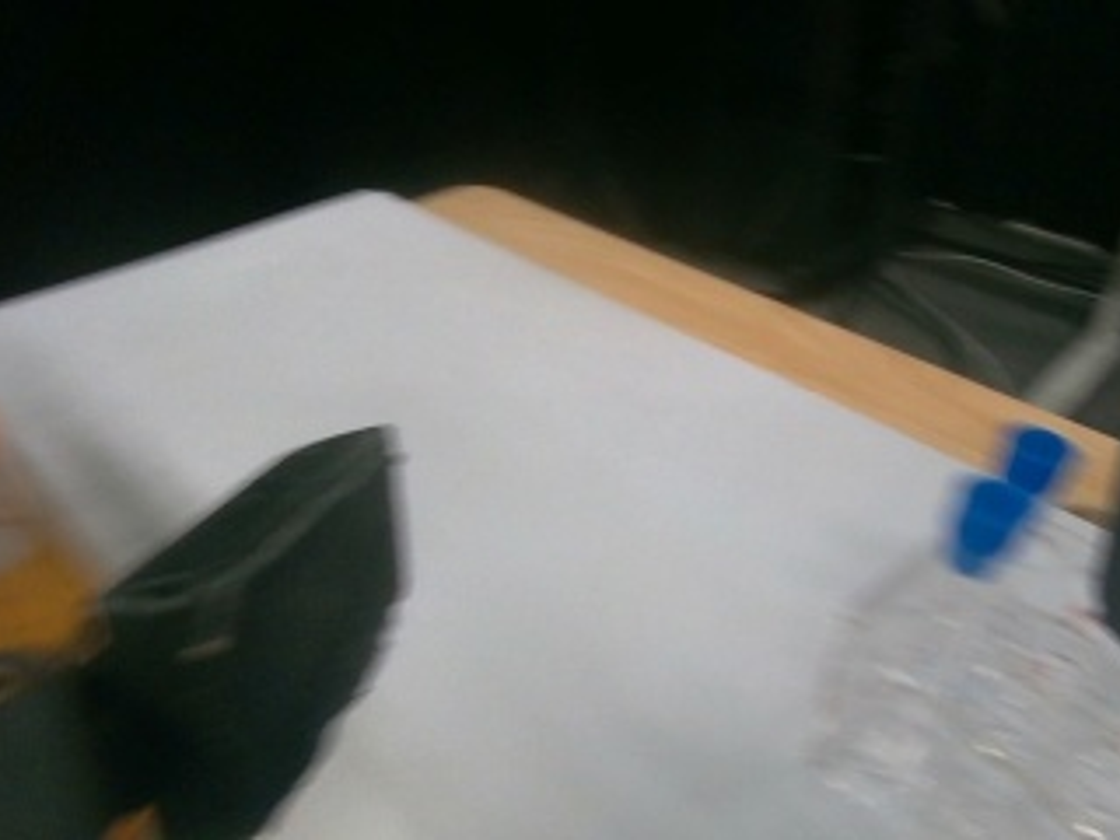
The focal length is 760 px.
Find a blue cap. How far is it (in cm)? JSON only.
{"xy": [1041, 456], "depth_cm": 17.5}
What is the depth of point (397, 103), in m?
1.323
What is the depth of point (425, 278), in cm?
48.5
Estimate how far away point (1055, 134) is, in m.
1.821
